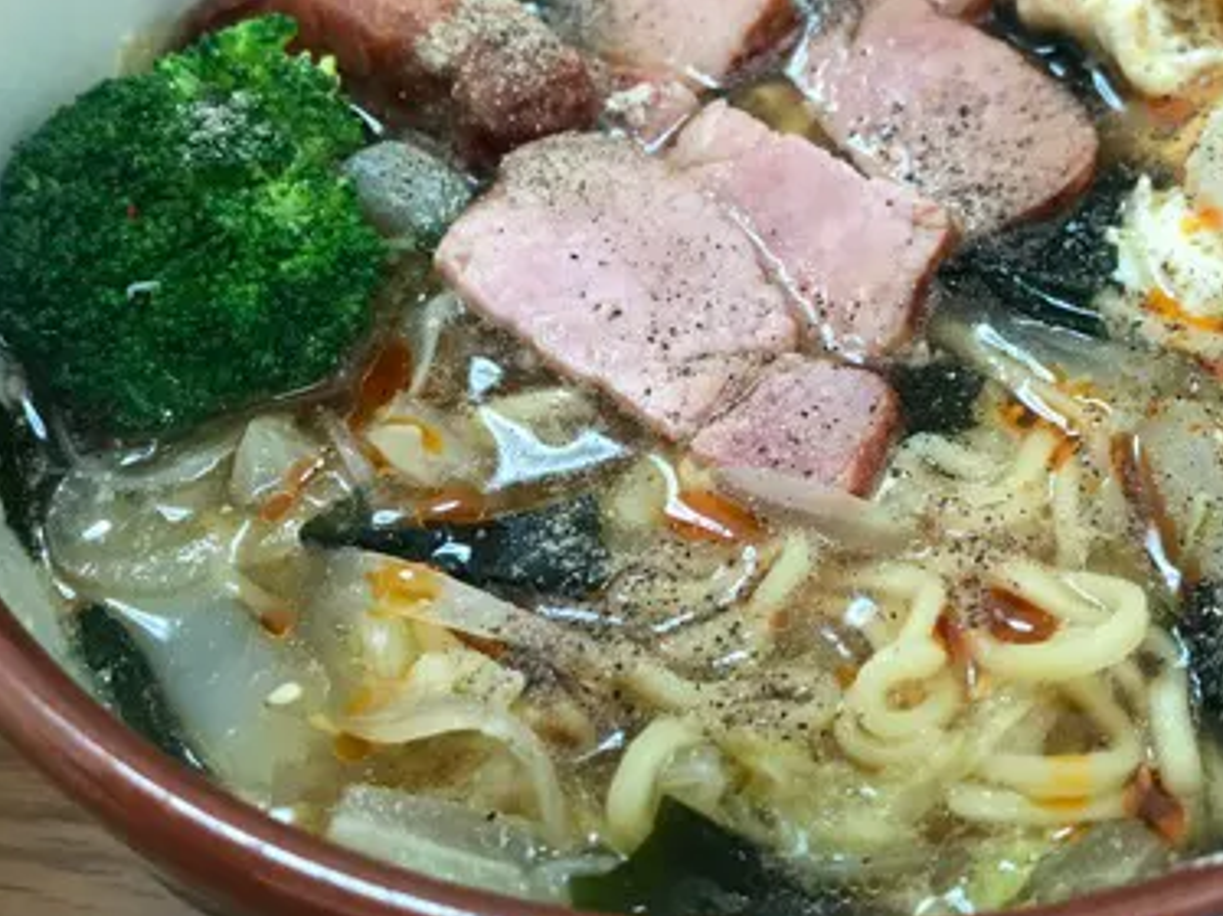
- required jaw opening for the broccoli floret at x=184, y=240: 4 centimeters
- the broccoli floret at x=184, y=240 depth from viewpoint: 28 centimeters
